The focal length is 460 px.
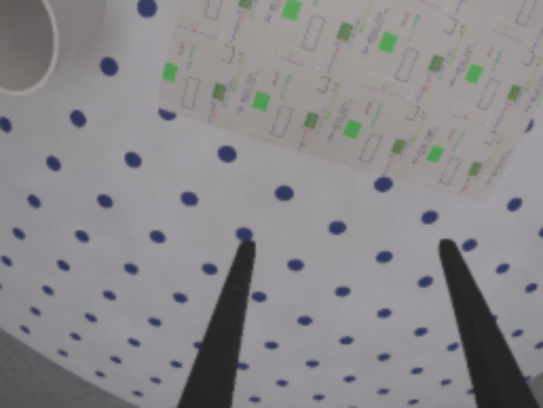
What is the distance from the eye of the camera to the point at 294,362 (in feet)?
1.741

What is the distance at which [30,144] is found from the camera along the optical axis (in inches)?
15.04

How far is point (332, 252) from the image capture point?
42.4 centimetres

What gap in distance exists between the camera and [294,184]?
0.382 metres

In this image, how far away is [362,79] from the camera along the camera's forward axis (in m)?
0.324

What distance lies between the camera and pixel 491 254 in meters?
0.421

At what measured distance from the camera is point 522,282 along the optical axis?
444mm

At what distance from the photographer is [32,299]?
1.681 feet
